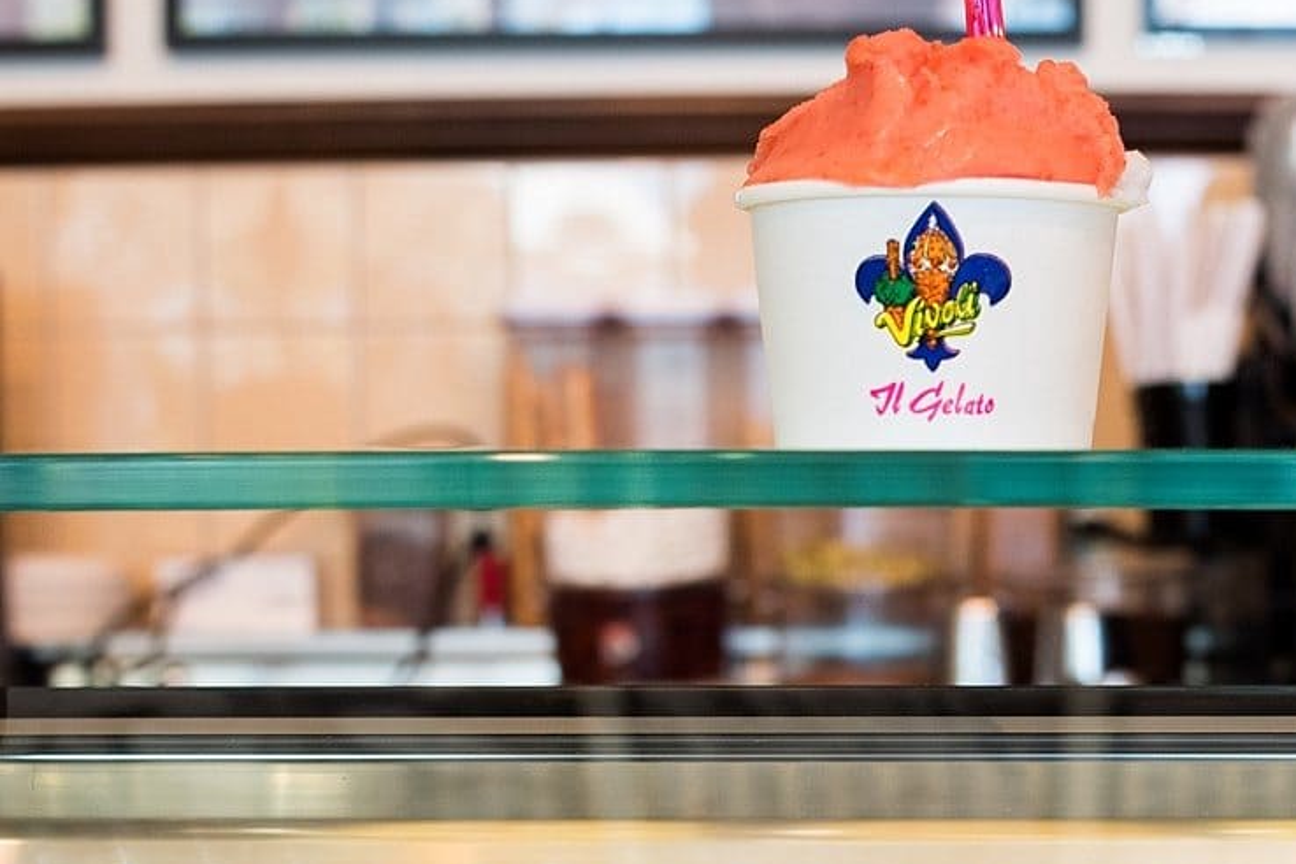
> Actual length of the pink gelato @ [945, 118], please. A rough figure will do.
9 cm
> To pick up the gelato tub @ [940, 250], how wide is it across? A rough figure will do.
10 cm
> What's the z-distance of the pink gelato @ [945, 118] from the camera? A rough figure will do.
100 cm
> need distance the gelato tub @ [940, 250] to the pink gelato @ [945, 118]
A rough figure will do.
3 cm
